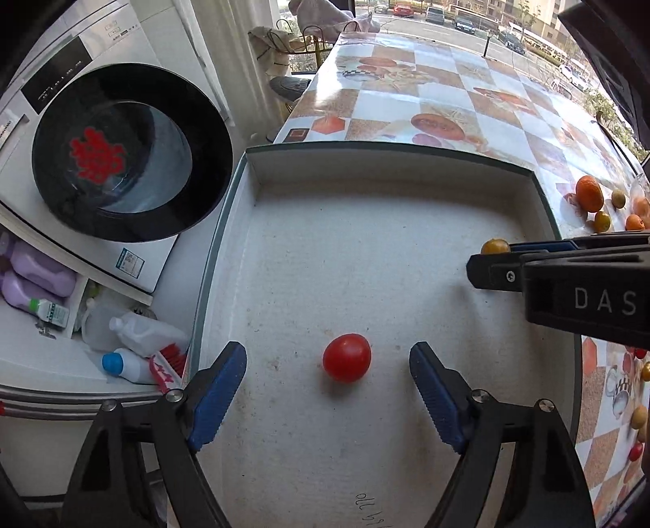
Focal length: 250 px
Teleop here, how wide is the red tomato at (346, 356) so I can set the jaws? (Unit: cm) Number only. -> 2.4
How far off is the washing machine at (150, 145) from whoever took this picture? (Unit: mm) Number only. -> 569
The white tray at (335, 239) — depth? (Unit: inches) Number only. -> 5.9
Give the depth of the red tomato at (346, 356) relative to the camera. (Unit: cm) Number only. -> 10.9
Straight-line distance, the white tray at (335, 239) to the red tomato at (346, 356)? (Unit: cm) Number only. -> 7.2
